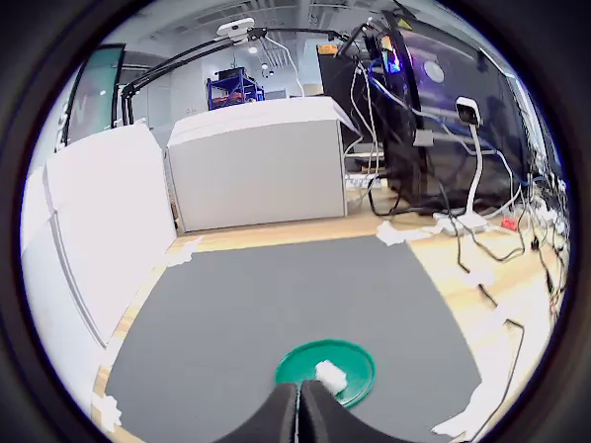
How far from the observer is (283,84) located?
488.0cm

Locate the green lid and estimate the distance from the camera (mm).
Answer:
(347,359), 214 mm

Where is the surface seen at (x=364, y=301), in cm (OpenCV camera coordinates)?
(7.6, 8.7, 29.4)

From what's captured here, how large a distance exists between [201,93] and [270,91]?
179.4cm

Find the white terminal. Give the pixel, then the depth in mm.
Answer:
(331, 376), 183 mm

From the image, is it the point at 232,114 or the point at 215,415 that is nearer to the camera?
the point at 215,415

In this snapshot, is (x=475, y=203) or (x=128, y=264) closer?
(x=128, y=264)

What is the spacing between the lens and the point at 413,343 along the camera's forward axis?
21.6cm

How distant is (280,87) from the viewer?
491.5 centimetres

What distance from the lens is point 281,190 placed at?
51.6 centimetres

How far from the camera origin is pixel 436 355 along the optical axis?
0.627ft

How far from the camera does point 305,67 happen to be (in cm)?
452.9

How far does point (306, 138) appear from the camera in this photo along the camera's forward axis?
473 mm

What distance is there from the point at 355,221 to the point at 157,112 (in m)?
3.87

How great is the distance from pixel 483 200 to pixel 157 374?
66.6 centimetres

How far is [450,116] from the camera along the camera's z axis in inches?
16.03

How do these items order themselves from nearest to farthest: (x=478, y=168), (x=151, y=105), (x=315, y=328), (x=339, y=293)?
(x=315, y=328)
(x=339, y=293)
(x=478, y=168)
(x=151, y=105)

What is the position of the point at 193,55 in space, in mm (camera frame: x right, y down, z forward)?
(-222, -370, 436)

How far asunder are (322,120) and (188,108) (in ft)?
12.98
